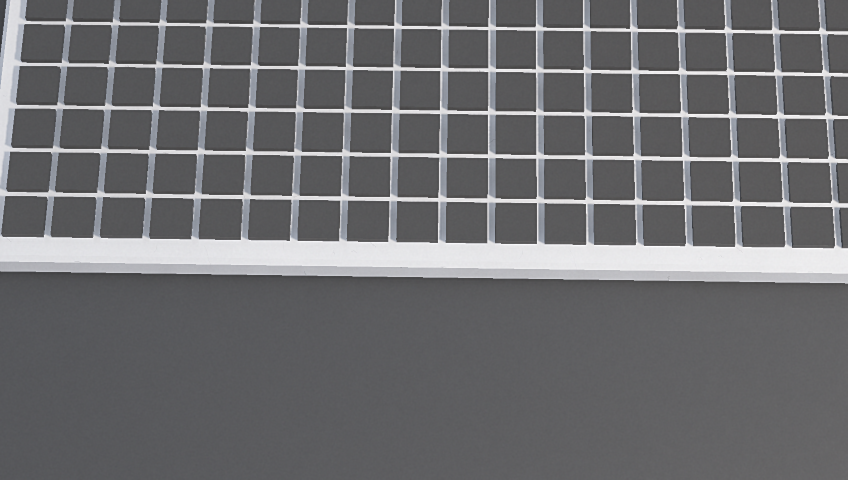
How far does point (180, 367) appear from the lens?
75.6 cm

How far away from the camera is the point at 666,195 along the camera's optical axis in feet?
2.510

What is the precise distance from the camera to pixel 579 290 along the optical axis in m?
0.768

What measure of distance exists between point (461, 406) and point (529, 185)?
0.090m

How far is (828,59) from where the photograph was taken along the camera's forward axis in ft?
2.595

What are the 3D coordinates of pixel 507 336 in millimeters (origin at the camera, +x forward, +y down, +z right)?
(761, 37, 32)

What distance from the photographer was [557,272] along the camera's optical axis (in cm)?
76.1

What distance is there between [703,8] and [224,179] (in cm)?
20.5

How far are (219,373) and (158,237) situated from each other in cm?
5.8

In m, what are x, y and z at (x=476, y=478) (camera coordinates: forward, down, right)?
(0.738, 0.089, 0.020)

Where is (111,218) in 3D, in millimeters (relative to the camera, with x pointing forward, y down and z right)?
(763, -8, -121)

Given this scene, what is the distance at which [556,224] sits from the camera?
29.94 inches

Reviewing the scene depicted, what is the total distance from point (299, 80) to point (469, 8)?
75 mm

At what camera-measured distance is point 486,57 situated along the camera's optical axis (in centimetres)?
78.9

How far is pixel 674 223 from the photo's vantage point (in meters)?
0.760

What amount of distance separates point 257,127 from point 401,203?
2.58 inches

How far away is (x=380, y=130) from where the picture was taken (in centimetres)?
77.7

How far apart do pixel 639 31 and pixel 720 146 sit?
61mm
